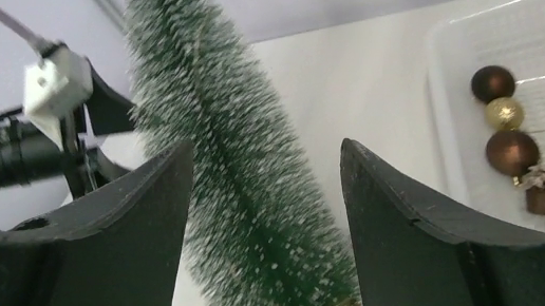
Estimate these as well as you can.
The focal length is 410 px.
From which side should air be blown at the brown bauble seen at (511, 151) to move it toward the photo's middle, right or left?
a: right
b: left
a
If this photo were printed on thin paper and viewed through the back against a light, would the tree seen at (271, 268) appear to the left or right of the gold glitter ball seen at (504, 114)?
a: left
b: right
b
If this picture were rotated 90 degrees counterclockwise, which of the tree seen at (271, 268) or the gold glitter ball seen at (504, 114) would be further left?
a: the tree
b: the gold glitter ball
b
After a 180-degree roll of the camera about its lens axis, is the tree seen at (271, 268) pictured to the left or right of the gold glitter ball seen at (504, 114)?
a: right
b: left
a
